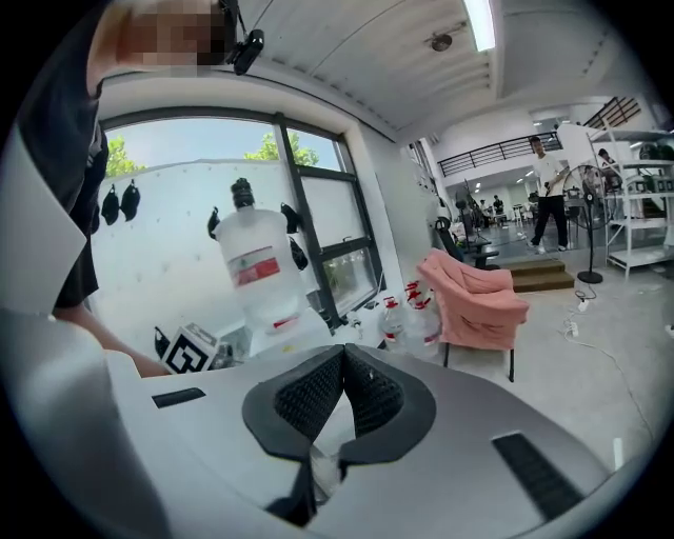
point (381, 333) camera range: 57.8 inches
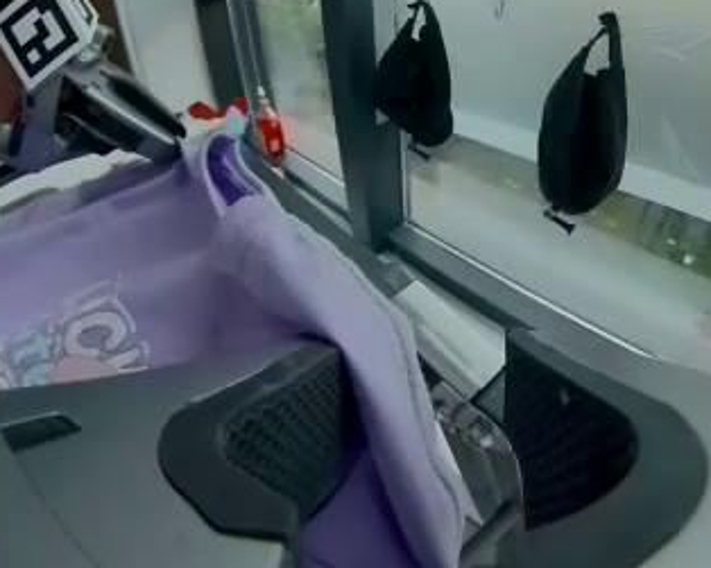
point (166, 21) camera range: 38.4 inches
